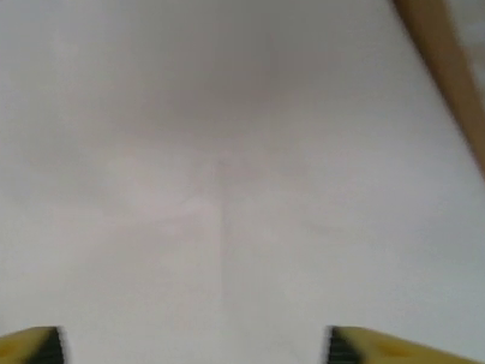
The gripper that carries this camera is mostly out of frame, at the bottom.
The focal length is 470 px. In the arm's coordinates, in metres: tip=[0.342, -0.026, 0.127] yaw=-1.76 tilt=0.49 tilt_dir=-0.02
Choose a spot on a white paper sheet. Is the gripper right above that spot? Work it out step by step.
White paper sheet: at (186, 154)
Where the gripper would land: (218, 261)
Gap right in the image ≈ -0.013 m
Gap up in the image ≈ 0.046 m
Image right, in the arm's axes = (cos(yaw), sin(yaw)) = (cos(-1.76), sin(-1.76)) = (-0.188, -0.982)
Image up, in the arm's axes = (-sin(yaw), cos(yaw)) = (0.982, -0.188)
Move = gap right × image right + gap up × image up = -0.013 × (-0.188, -0.982) + 0.046 × (0.982, -0.188) = (0.048, 0.004) m
Target = tip + move = (0.342, -0.026) + (0.048, 0.004) = (0.390, -0.022) m
Distance to move = √(0.048² + 0.004²) = 0.048 m
Lined up (within 0.02 m)? 0.048 ≥ 0.02, so no
